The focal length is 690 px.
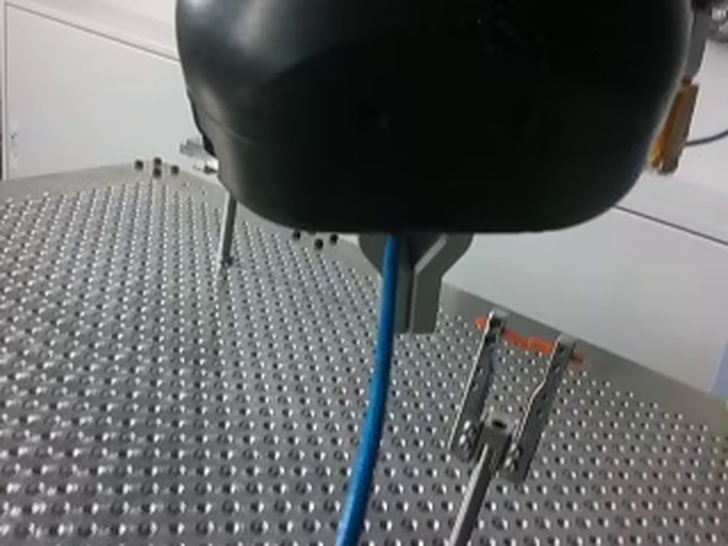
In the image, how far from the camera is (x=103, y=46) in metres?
1.551

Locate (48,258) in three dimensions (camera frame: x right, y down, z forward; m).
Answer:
(-0.267, -0.012, 0.585)

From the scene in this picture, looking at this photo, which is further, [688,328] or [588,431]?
[688,328]

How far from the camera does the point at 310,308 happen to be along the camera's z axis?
0.607 m

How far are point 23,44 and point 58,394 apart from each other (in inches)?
61.23

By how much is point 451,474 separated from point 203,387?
17.4 centimetres

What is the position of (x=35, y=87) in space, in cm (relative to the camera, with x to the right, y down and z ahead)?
(-80.9, -45.6, 171.1)

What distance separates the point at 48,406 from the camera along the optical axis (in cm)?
41.5

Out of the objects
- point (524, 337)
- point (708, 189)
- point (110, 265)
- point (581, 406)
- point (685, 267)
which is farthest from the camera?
point (708, 189)

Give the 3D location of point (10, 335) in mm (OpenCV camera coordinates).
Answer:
(-243, 43, 472)

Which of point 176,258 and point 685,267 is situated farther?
point 685,267

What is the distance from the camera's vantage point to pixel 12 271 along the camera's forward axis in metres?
0.551

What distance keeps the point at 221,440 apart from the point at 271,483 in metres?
0.048

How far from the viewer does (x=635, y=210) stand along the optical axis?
104.2 cm

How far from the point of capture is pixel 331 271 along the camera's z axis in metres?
0.688

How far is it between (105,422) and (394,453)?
0.179 m

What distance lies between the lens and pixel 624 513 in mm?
435

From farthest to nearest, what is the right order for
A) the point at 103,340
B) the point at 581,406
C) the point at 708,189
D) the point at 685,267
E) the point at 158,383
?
the point at 708,189 > the point at 685,267 > the point at 581,406 > the point at 103,340 > the point at 158,383

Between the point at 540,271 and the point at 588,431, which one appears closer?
the point at 588,431

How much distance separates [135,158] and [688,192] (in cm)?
114.6

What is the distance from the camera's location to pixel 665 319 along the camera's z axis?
1.049 metres

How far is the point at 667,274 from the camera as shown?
3.387ft

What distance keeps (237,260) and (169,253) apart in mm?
64
